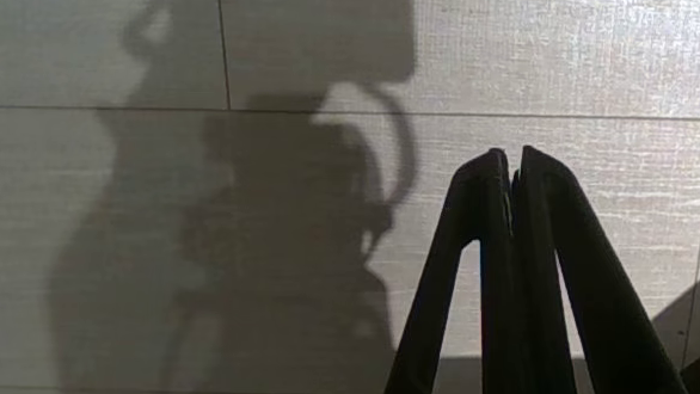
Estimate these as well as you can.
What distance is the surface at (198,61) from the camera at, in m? 0.45m
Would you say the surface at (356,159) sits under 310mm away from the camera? no
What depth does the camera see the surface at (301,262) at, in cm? 49cm
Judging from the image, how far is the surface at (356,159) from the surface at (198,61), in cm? 10cm
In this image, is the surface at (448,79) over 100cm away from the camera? no
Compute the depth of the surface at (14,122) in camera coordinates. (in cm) 48cm
